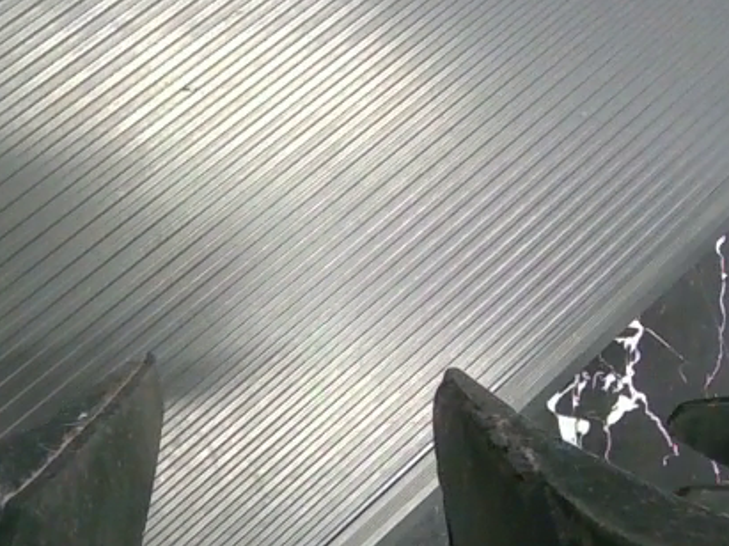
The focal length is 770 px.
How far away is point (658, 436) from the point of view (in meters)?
0.40

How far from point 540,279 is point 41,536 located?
0.18 metres

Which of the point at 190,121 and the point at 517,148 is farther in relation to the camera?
the point at 517,148

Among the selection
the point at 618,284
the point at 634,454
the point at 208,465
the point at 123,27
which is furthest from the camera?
the point at 634,454

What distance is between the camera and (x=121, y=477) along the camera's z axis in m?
0.11

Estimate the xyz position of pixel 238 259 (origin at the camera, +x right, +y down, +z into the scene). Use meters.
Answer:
(-0.033, -0.003, 0.198)

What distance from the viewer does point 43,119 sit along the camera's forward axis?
0.17 m

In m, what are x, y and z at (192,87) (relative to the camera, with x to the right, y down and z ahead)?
(-0.043, -0.046, 0.188)

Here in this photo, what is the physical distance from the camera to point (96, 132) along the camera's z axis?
0.18 meters

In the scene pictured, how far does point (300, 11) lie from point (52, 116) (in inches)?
2.67

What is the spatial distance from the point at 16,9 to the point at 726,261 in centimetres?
35.2

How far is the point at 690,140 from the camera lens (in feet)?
0.83

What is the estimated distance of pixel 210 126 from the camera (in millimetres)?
191

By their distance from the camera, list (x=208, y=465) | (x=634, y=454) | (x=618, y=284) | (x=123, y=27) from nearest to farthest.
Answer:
(x=123, y=27) < (x=208, y=465) < (x=618, y=284) < (x=634, y=454)

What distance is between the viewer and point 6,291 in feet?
0.58

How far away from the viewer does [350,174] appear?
0.681 ft

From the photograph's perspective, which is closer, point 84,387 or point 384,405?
point 84,387

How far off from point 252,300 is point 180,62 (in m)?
0.06

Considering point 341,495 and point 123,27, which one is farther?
point 341,495

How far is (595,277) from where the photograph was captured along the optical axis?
0.800 ft

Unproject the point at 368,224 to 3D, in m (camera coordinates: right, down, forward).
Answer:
(0.001, -0.013, 0.211)

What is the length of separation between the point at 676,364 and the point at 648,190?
6.97 inches

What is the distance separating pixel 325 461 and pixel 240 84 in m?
0.10
